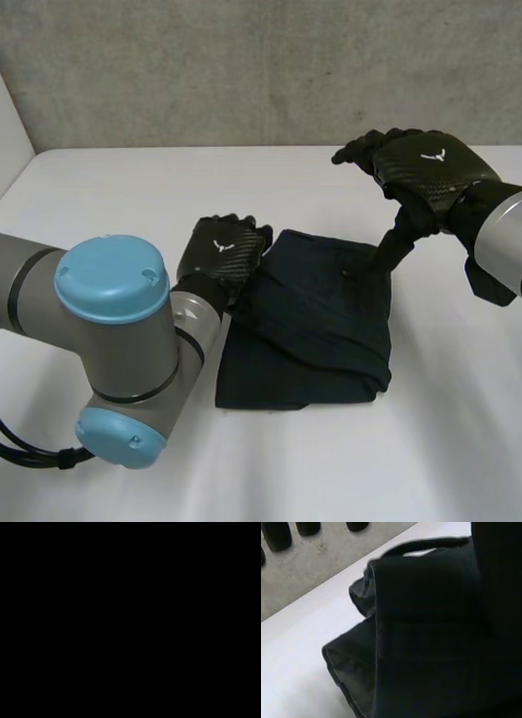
Comparing pixel (316, 643) with pixel (357, 561), the object at greater depth is pixel (357, 561).
From the viewpoint of this photo, pixel (335, 537) is 70 centimetres away.
The camera sees pixel (324, 624) at a depth of 45 centimetres.
The estimated depth of pixel (324, 617) from the camera is 48 centimetres.
